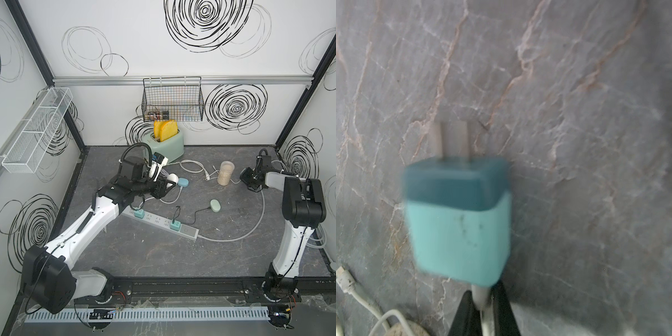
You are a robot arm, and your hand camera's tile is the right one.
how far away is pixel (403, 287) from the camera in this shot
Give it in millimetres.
123 millimetres.

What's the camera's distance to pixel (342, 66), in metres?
0.128 metres.

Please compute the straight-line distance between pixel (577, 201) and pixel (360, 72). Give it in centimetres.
14.8 centimetres.

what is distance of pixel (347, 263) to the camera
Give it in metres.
0.154 metres.

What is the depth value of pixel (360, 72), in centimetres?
11.9 centimetres.

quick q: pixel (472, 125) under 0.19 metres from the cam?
Yep.

